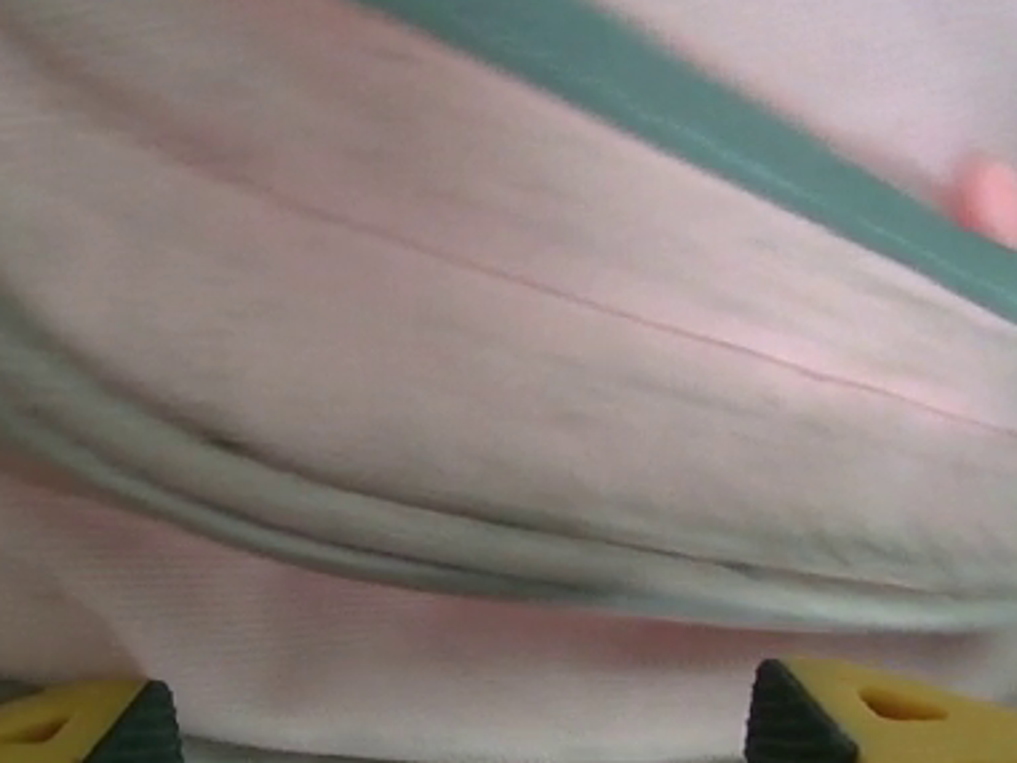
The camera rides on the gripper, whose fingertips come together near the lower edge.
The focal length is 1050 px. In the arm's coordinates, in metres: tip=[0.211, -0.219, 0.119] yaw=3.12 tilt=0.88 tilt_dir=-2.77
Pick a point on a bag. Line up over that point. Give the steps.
Bag: at (276, 217)
Spot straight below the gripper: (355, 673)
Error right in the image ≈ -0.005 m
Error up in the image ≈ 0.045 m
Image right, in the arm's axes = (cos(yaw), sin(yaw)) = (cos(3.12), sin(3.12)) = (-1.000, 0.022)
Image up, in the arm's axes = (-sin(yaw), cos(yaw)) = (-0.022, -1.000)
Move = error right · image right + error up · image up = -0.005 · (-1.000, 0.022) + 0.045 · (-0.022, -1.000) = (0.004, -0.045) m
New position = tip + move = (0.211, -0.219) + (0.004, -0.045) = (0.215, -0.264) m
Length of the move = √(0.004² + (-0.045)²) = 0.045 m
Lined up before the move (within 0.02 m)? 0.045 ≥ 0.02, so no
